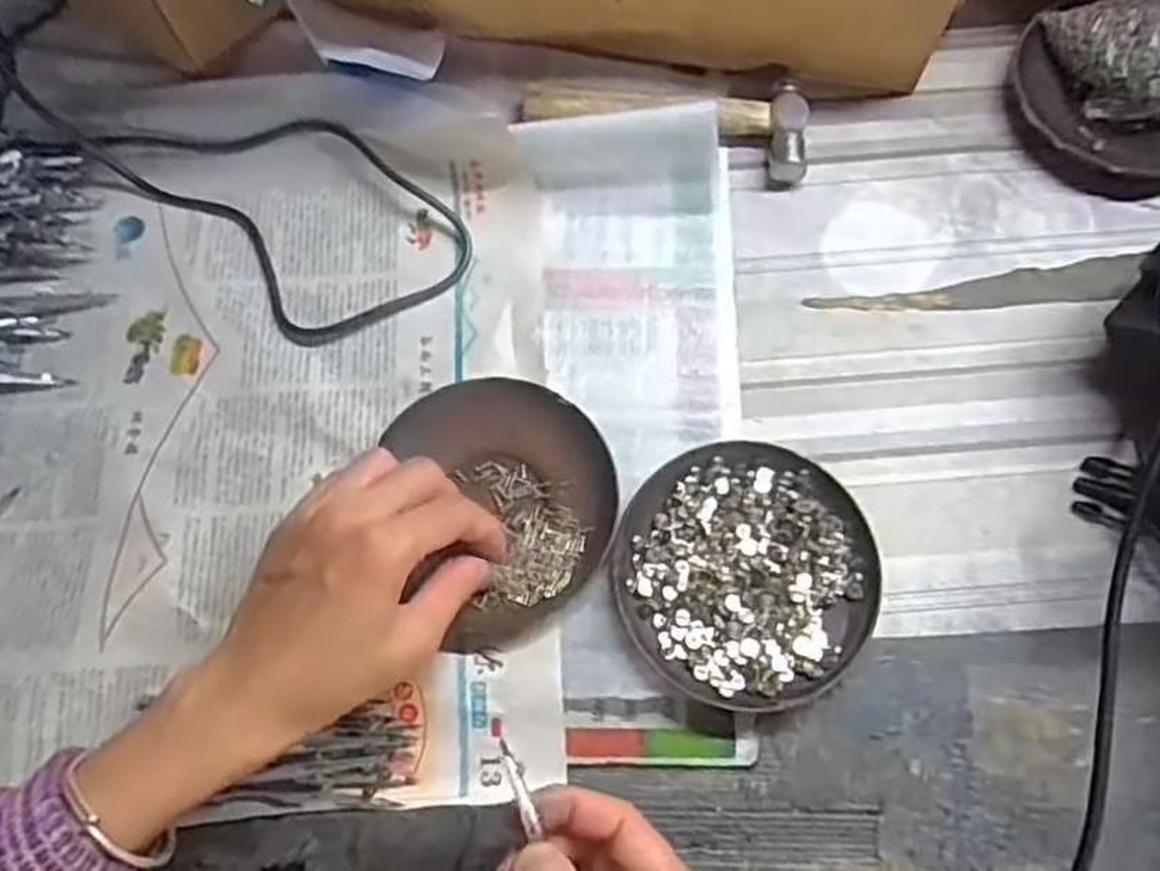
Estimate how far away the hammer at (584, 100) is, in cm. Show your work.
Edge pixels: (521, 120), (809, 120)
Real size parallel to the image plane ≈ 15.7 cm
Size in the image = 809 - 521 = 288 px
Focal length ≈ 840 px
Distance = focal length * real size / size in the image = 840 * 15.7 / 288 = 45.8 cm
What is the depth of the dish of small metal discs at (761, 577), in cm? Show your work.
Edge pixels: (610, 577), (882, 577)
Real size parallel to the image plane ≈ 12.3 cm
Size in the image = 882 - 610 = 272 px
Distance = focal length * real size / size in the image = 840 * 12.3 / 272 = 38.0 cm
